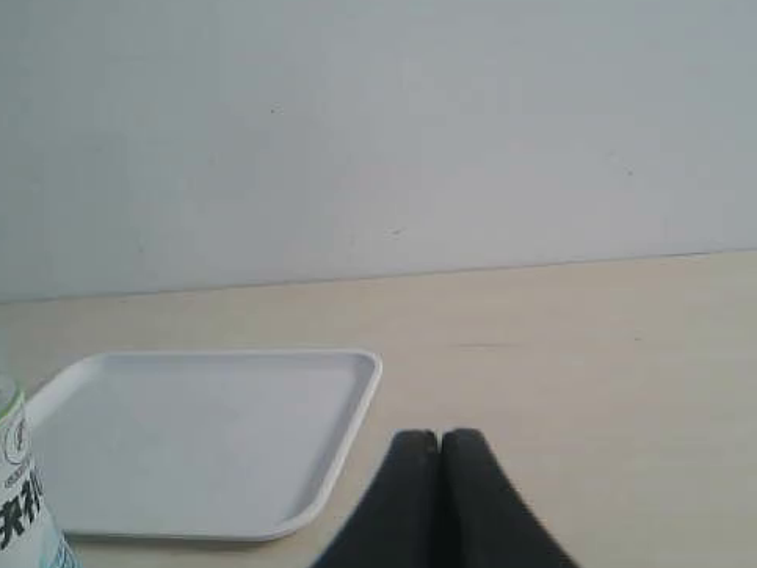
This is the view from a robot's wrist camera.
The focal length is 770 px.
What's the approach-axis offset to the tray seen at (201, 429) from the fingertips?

35.1 cm

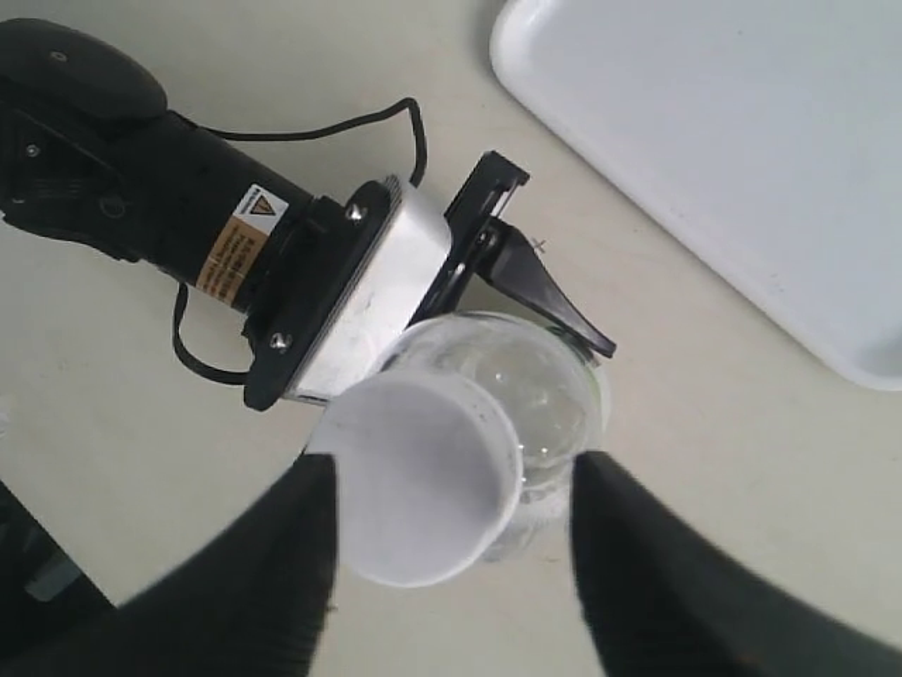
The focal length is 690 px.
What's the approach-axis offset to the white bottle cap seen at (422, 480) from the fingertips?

0.5 cm

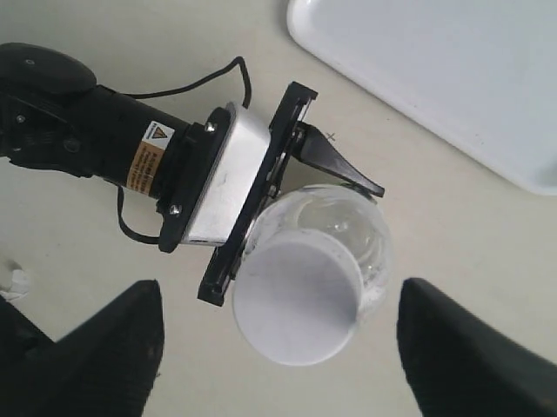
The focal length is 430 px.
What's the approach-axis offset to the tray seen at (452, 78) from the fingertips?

23.9 cm

